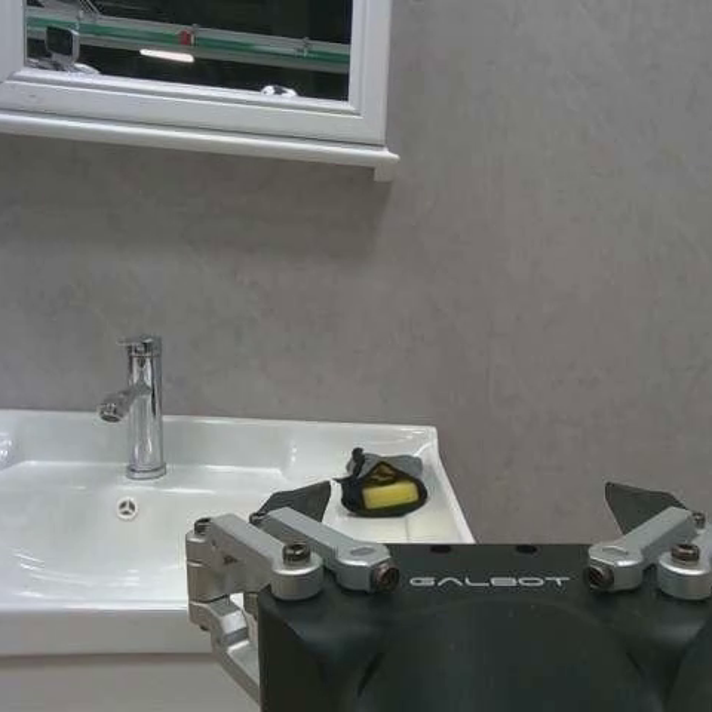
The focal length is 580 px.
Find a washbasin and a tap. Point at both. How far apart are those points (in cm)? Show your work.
Washbasin: pixel (77, 542), depth ≈ 69.8 cm
Tap: pixel (137, 404), depth ≈ 73.4 cm
Gap across the image ≈ 17.6 cm
Depth gap = 73.4 − 69.8 = 3.6 cm
Distance = √(gap across the image² + depth gap²) = √(17.6² + 3.6²) = 18.0 cm
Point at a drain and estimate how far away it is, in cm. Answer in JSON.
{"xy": [126, 508], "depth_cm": 71.5}
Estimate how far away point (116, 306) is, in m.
0.803
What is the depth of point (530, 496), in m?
0.915
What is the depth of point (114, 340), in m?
0.808
